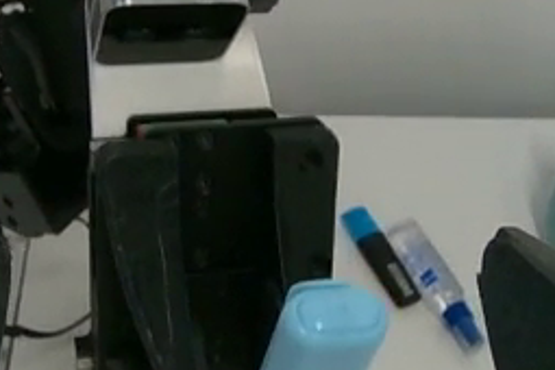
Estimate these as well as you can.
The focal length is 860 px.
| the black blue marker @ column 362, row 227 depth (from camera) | 0.776 m. |
